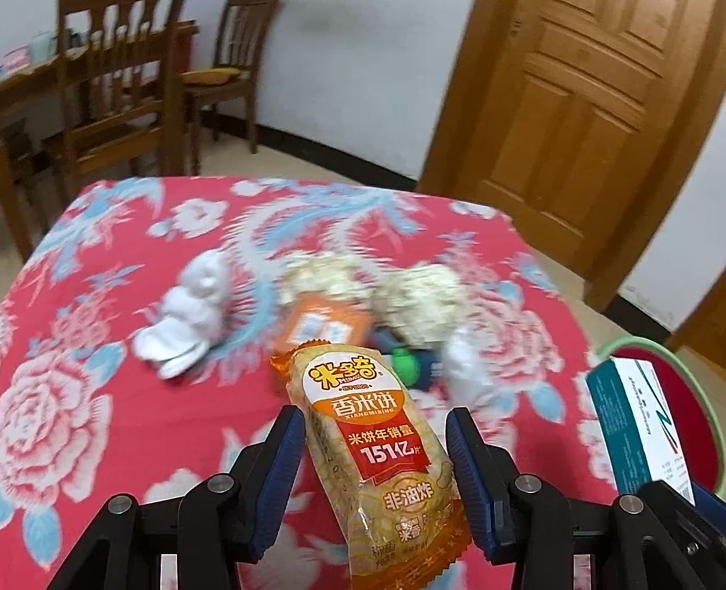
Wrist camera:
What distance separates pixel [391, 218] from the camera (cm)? roughly 39.3cm
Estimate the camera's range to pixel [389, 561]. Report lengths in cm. roughly 7.6cm
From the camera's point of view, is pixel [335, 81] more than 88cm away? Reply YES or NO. YES
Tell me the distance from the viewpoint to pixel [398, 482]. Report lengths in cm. roughly 9.3cm
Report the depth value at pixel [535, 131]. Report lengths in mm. roughly 1299mm
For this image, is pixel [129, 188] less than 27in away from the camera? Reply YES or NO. YES
